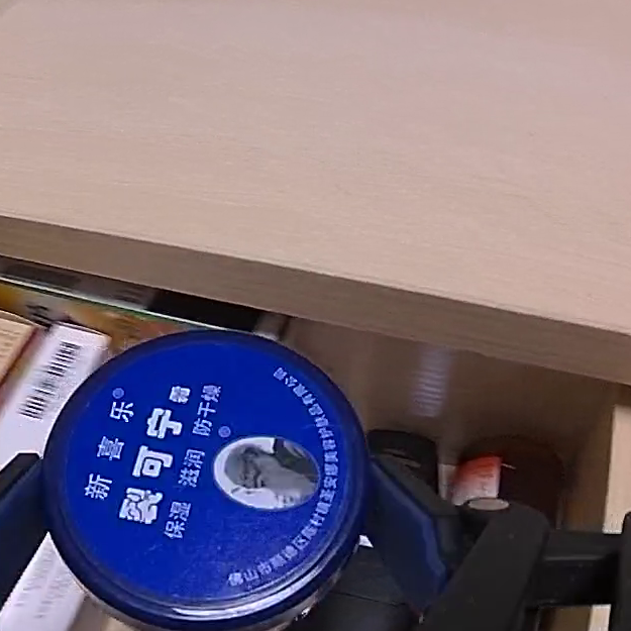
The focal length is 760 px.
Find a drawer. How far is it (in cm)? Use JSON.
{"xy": [459, 398], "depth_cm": 27.4}
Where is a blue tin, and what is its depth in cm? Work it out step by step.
Position in the image: (207, 466)
Endpoints: (45, 486), (363, 486)
Size in the image = 363 − 45 = 318 px
Real size ≈ 5.5 cm
Distance = focal length × real size ÷ size in the image = 760 × 5.5 ÷ 318 = 13.1 cm
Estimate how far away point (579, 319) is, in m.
0.21
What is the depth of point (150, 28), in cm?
37.0
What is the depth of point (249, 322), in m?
0.28
